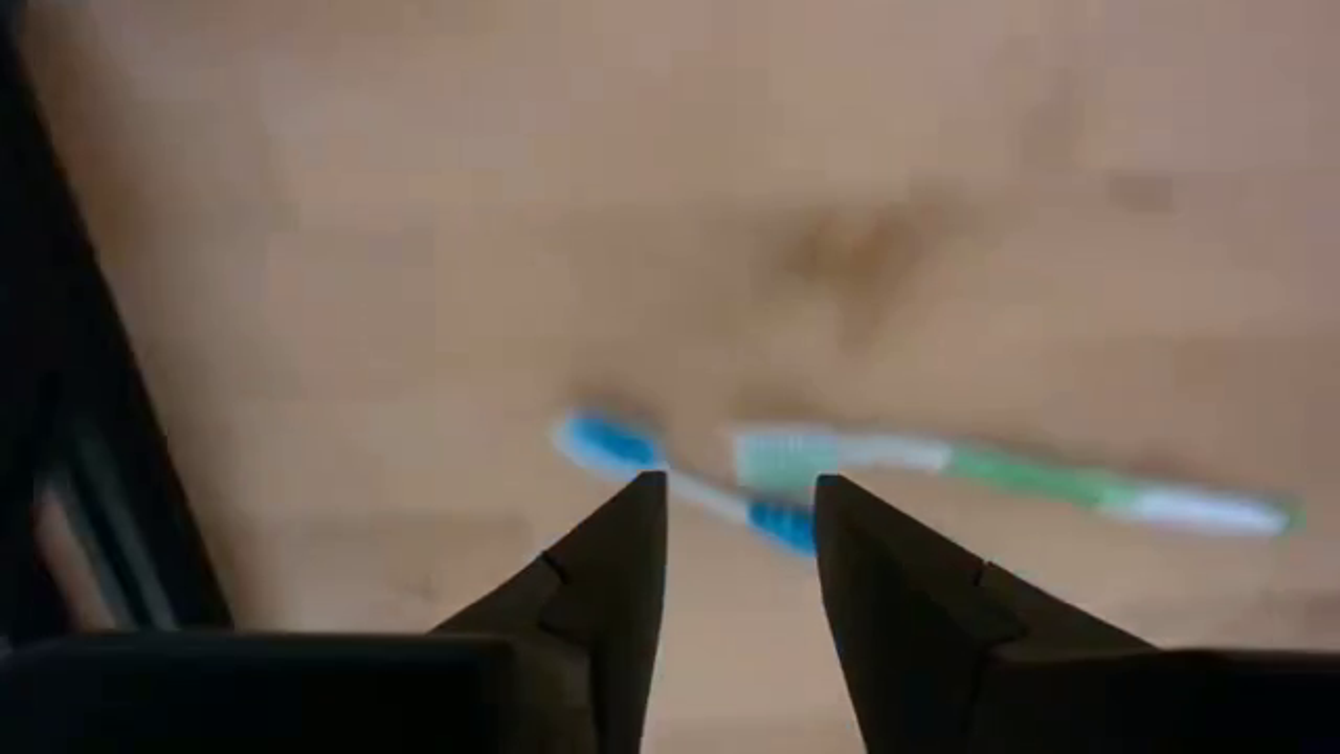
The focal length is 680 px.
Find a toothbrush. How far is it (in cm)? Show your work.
Pixel: (788, 453)
Edges: (736, 452), (1286, 506)
Size in the image = sqrt((1286 - 736)**2 + (506 - 452)**2) = 553 px
Physical size ~ 18.2 cm
Depth = focal length * physical size / size in the image = 680 * 18.2 / 553 = 22.4 cm
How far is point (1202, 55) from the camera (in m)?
0.169
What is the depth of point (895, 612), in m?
0.075
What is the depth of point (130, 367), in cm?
19.5
